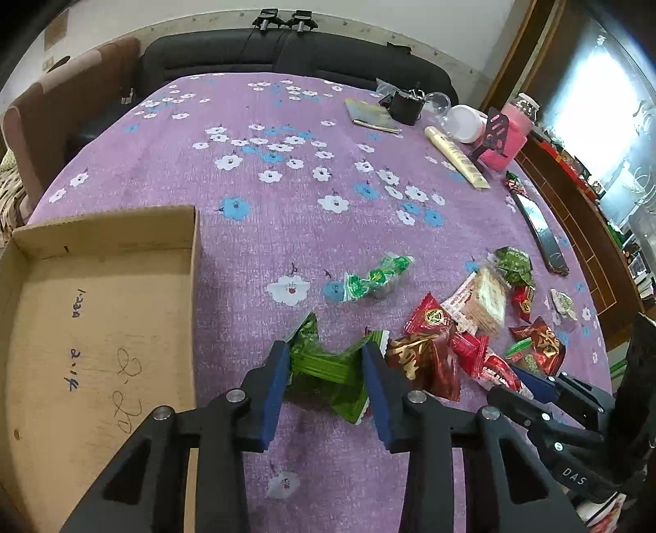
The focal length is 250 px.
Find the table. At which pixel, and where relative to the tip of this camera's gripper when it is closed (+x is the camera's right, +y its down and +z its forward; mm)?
(287, 172), offset (-35, -141, 93)

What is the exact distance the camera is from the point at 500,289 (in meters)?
0.197

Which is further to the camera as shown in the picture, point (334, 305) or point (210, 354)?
point (334, 305)

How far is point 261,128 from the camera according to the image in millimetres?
267

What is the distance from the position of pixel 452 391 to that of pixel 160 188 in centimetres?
27.5

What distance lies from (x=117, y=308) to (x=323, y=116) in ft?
1.178

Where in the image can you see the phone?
[541, 233]

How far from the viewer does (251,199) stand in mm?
198

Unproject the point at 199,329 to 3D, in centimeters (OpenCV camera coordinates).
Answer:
(-7.5, 2.8, 13.7)

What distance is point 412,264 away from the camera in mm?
199

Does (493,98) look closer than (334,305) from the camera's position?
No

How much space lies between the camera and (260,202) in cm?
19.8

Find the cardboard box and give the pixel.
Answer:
(103, 328)

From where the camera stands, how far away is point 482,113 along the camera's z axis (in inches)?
14.15

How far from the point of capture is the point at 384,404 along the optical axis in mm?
78

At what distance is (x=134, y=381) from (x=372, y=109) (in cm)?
48.9

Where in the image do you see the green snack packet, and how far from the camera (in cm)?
[328, 365], 11.1 cm

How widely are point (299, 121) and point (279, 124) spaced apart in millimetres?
31

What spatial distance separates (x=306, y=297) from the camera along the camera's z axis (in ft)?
0.538

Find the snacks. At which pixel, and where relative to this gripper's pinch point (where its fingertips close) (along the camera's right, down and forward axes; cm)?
(472, 328), offset (11.4, 0.0, 3.7)

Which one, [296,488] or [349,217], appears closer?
[296,488]

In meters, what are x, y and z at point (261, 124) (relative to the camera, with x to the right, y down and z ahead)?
(-0.081, -0.207, 0.274)
